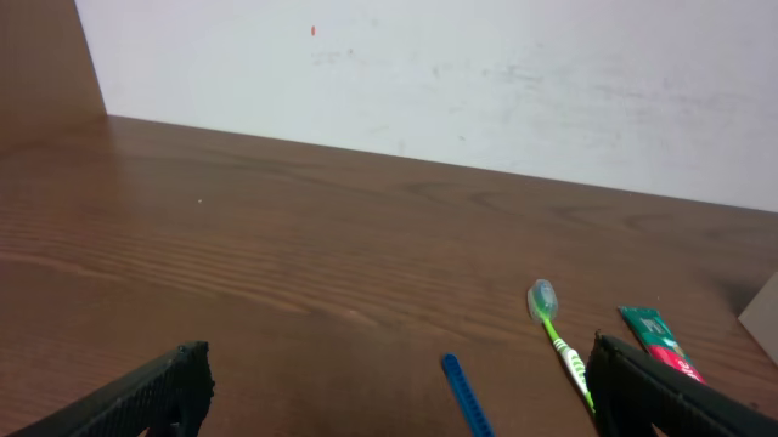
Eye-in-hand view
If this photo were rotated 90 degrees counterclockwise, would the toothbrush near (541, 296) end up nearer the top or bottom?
top
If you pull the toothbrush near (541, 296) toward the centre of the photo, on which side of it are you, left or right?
left
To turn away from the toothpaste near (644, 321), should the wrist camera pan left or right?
left
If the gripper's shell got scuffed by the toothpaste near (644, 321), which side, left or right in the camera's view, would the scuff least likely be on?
left
